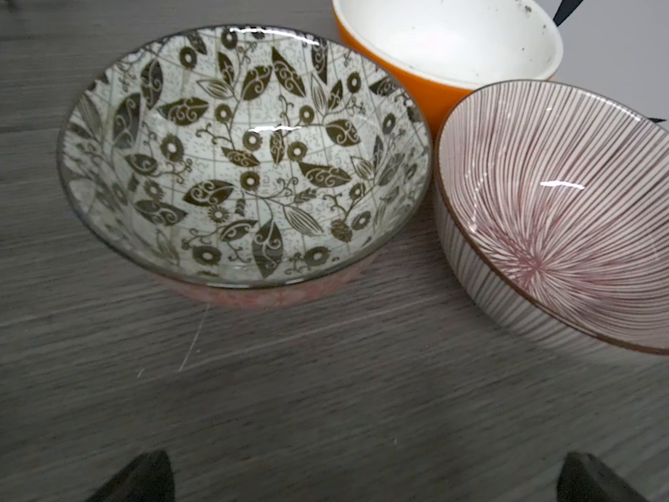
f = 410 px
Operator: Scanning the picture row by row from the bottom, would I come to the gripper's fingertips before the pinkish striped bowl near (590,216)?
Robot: yes
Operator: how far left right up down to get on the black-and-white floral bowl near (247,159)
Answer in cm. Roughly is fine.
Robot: left by 6 cm; up by 3 cm
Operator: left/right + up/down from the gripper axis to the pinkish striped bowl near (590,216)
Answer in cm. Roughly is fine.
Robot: right by 10 cm; up by 1 cm
